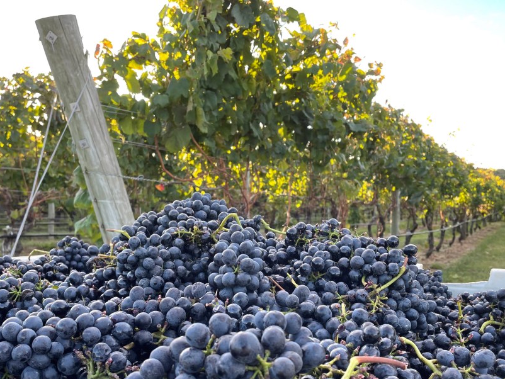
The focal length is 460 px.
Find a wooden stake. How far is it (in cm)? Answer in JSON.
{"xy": [85, 121], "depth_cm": 238.2}
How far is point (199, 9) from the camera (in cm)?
328.2
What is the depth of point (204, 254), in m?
1.688
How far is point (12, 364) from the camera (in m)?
1.191
